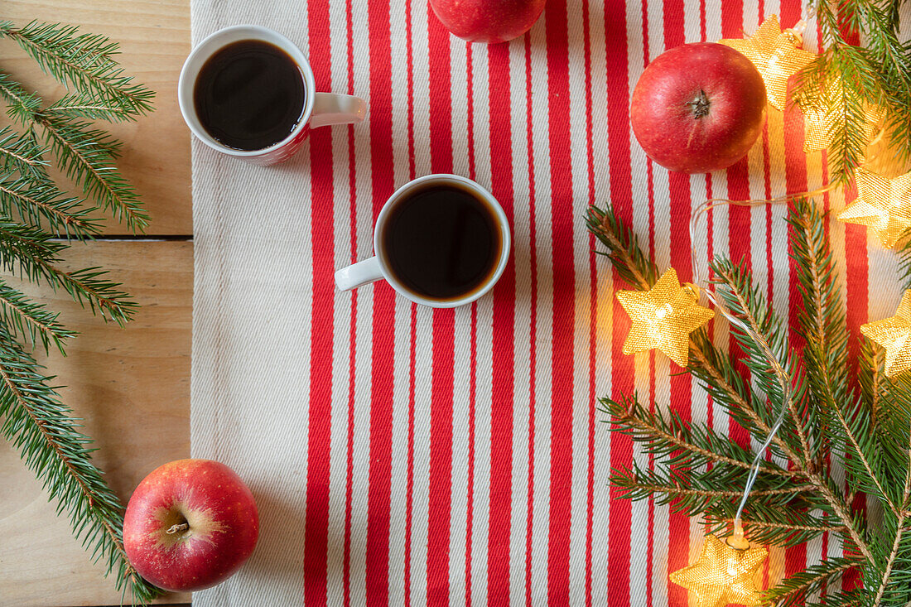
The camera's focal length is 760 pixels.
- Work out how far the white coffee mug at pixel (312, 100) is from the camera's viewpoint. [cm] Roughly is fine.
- 41 cm
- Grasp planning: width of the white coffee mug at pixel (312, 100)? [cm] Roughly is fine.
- 7 cm
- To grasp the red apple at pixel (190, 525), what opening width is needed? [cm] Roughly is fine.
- 8 cm
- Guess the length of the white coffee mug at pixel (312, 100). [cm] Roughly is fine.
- 10 cm
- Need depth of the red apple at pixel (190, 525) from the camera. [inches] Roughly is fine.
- 16 in
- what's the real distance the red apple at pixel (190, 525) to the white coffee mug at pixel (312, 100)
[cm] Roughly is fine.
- 24 cm
